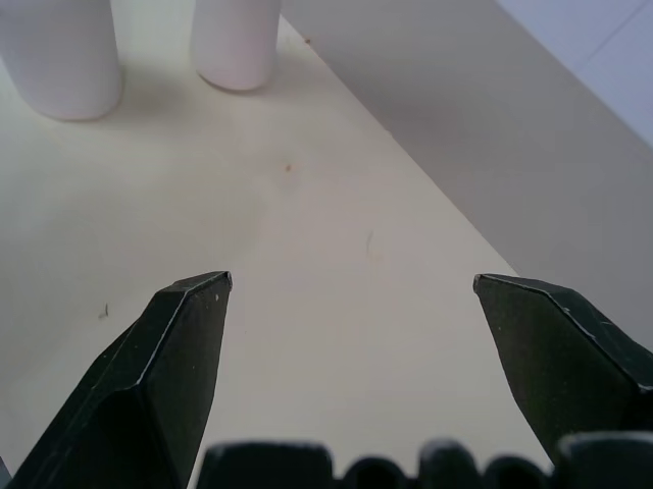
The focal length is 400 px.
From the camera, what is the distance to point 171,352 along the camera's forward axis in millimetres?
66

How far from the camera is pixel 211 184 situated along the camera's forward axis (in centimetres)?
34.4

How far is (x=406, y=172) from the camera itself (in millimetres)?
433

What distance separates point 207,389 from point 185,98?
35.3 cm

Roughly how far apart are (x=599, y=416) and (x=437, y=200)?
0.382 m

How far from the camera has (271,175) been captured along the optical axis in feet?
1.211

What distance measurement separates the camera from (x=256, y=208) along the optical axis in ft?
1.141

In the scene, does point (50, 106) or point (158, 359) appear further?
point (50, 106)

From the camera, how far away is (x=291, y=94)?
428 mm

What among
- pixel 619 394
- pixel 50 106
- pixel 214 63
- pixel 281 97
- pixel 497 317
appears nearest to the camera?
pixel 619 394

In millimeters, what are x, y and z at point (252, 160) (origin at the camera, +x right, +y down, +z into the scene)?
(-63, -77, 370)

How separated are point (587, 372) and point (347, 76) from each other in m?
0.461

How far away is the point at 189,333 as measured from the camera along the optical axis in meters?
0.073

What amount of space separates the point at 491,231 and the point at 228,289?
392 mm

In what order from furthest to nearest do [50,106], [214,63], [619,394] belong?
[214,63]
[50,106]
[619,394]

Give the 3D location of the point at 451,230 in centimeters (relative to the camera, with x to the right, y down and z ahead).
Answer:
(13.4, -1.3, 41.5)

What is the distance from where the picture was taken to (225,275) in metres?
0.102

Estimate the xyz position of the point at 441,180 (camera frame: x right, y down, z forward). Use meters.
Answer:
(0.133, -0.070, 0.446)

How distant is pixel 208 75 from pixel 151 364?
36.9cm

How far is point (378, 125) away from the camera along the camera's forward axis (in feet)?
1.482

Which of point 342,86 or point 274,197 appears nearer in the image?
point 274,197

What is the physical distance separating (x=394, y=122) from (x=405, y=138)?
0.075 ft
